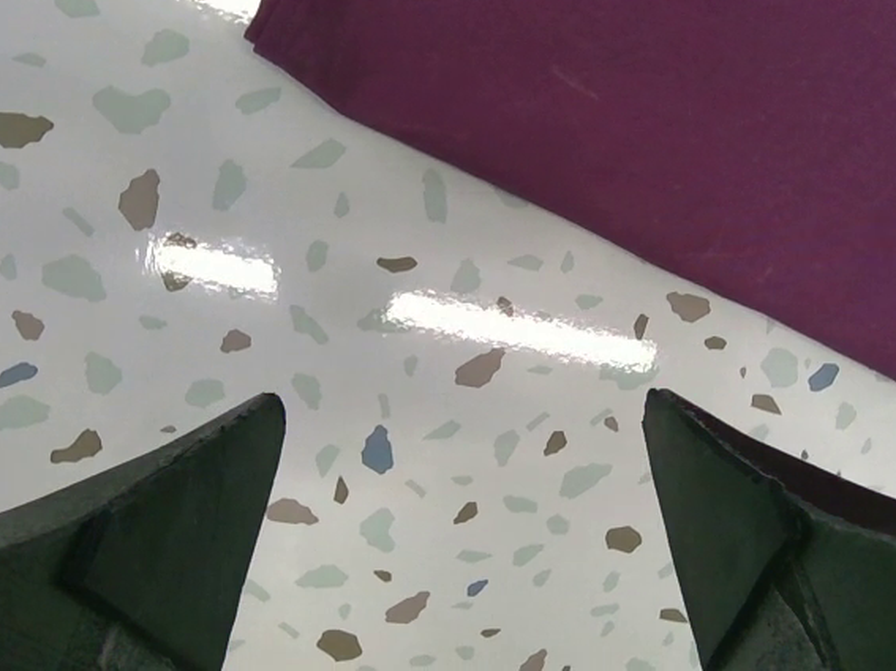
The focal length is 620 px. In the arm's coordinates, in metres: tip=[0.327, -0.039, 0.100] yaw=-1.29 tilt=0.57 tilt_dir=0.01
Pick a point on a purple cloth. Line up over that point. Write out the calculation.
Purple cloth: pixel (746, 95)
Where the gripper would land: (434, 294)
Offset right in the picture ≈ 0.117 m
Offset up in the picture ≈ 0.073 m
Picture right, in the arm's axes = (cos(yaw), sin(yaw)) = (cos(-1.29), sin(-1.29)) = (0.277, -0.961)
Picture up, in the arm's axes = (-sin(yaw), cos(yaw)) = (0.961, 0.277)
Move = offset right × picture right + offset up × picture up = 0.117 × (0.277, -0.961) + 0.073 × (0.961, 0.277) = (0.103, -0.092) m
New position = tip + move = (0.327, -0.039) + (0.103, -0.092) = (0.430, -0.131) m
Distance to move = √(0.103² + (-0.092)²) = 0.138 m
Lined up to begin with (within 0.02 m)? 0.138 ≥ 0.02, so no
